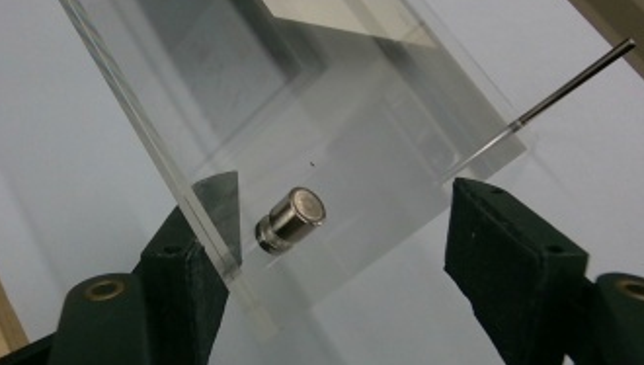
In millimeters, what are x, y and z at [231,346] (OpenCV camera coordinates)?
(-27, 48, 124)

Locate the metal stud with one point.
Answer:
(291, 217)

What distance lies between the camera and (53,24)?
0.503 feet

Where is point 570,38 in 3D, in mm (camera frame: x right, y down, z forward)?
(216, -126, 374)

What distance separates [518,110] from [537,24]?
0.444ft

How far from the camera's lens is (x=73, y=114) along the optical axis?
0.140 meters

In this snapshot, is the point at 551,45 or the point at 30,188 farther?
the point at 551,45

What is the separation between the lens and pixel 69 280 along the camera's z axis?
4.69 inches

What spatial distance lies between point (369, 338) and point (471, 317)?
48 millimetres

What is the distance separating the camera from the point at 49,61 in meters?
0.146

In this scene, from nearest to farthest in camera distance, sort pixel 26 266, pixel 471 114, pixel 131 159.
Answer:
pixel 26 266
pixel 131 159
pixel 471 114

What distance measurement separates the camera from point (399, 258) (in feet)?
0.547

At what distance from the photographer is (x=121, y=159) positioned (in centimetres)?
13.9

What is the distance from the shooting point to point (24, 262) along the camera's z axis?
0.381ft

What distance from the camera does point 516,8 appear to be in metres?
0.352

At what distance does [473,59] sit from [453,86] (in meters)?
0.042

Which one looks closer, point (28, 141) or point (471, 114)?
point (28, 141)

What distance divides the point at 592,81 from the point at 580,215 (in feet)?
0.539
